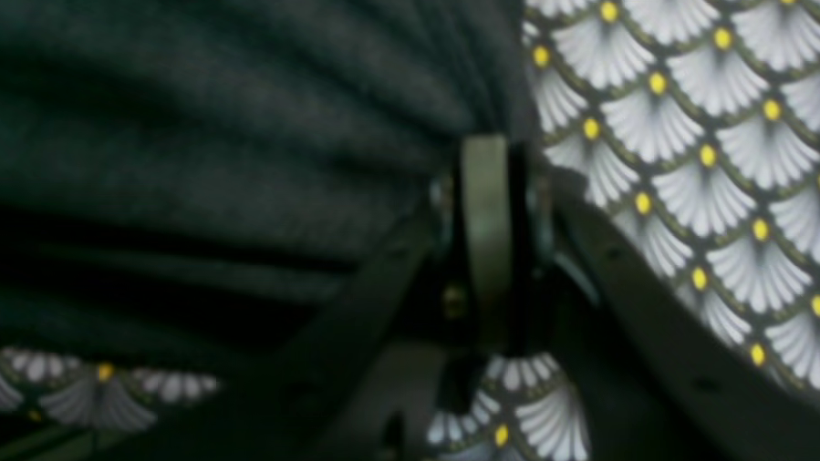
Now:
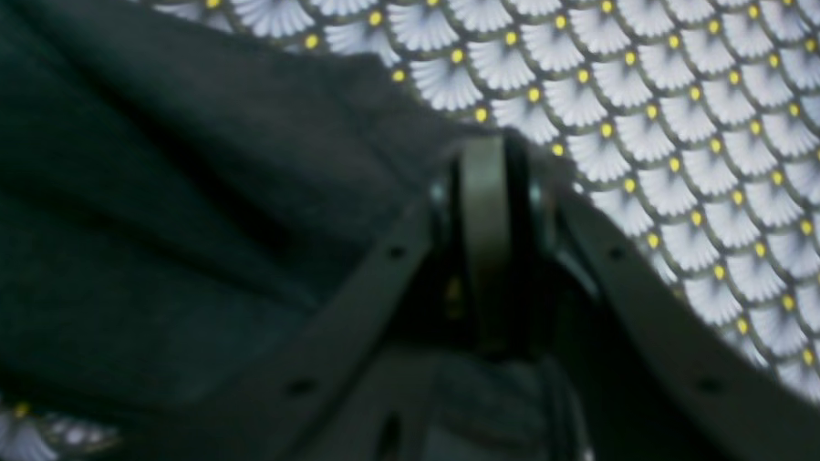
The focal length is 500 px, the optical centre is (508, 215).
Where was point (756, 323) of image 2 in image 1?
[796, 99]
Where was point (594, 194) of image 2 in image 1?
out of view
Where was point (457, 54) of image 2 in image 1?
out of view
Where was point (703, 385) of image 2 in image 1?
on the gripper
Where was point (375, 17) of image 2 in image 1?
out of view
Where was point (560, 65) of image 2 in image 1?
out of view
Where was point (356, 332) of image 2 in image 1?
on the gripper
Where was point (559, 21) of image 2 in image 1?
out of view
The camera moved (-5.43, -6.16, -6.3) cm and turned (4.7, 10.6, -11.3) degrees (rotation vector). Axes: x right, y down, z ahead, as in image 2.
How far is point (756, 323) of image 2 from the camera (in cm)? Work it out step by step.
In image 1: (796, 99)
Lens distortion: small
Corrected for the turn = (796, 99) rotated by (-4.7, -10.6, 11.3) degrees = (693, 193)
Disparity in y = 193 - 323 = -130 px
Pixels from centre = 193 - 215 = -22 px
Depth = (focal length * move down - pixels from centre * move ahead) / disparity = (500 * (-6.16) - (-22) * (-6.3)) / (-130) = (-3080 - 138.6) / (-130) = -3218.6 / (-130) = 24.8 cm
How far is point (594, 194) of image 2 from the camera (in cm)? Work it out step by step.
In image 1: out of view, so can't triangulate
Depth ~ 23.1 cm
